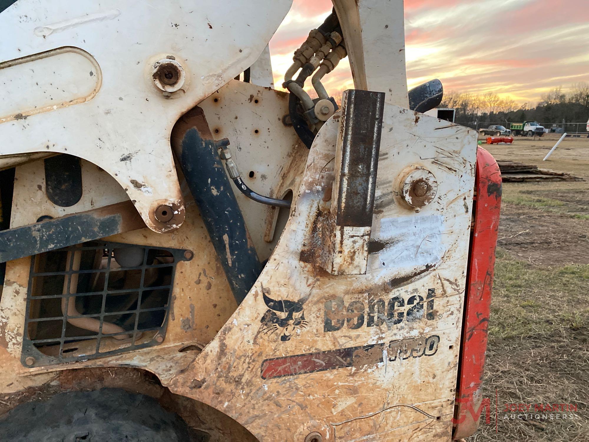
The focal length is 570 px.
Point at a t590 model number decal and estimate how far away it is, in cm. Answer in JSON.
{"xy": [350, 357], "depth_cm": 138.5}
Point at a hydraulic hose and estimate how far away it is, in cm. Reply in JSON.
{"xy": [242, 185], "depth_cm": 143.8}
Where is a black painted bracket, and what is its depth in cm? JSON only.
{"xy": [215, 200], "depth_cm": 138.6}
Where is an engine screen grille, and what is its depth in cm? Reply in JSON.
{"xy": [97, 301], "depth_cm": 157.5}
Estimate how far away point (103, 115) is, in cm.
121.8
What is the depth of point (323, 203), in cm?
131.4
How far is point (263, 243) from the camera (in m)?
1.575
